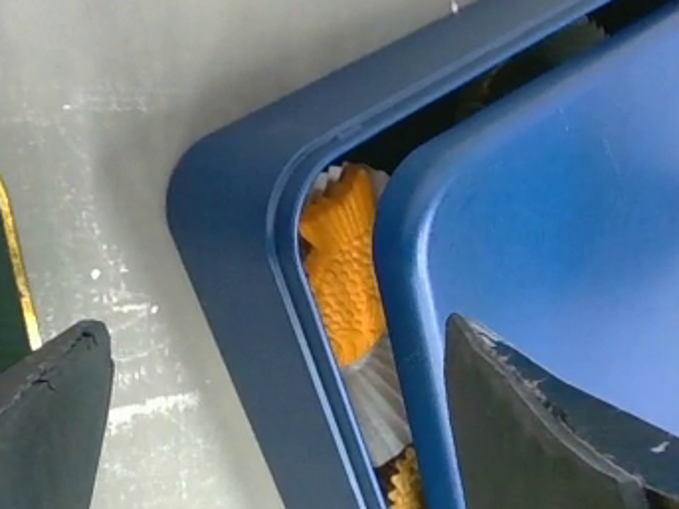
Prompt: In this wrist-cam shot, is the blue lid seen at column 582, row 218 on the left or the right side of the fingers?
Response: right

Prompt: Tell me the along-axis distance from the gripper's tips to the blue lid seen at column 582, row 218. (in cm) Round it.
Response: about 6 centimeters

